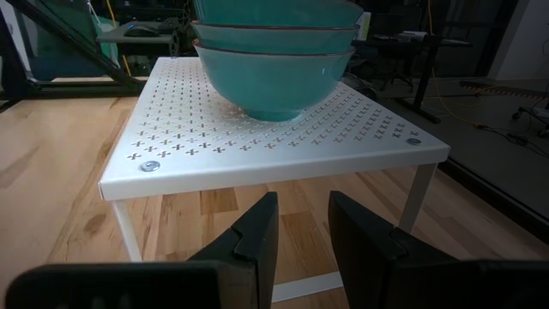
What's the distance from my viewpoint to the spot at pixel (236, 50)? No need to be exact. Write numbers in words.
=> six inches
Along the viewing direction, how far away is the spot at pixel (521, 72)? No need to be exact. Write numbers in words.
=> one hundred fifty inches
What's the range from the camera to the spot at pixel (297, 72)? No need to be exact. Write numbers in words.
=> seven inches
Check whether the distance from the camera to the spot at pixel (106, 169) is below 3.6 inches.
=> nope
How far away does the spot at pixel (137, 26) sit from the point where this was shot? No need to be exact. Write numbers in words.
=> forty-four inches
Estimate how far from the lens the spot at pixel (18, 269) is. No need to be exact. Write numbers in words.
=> ten inches
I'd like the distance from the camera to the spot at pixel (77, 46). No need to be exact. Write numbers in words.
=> twenty-three inches
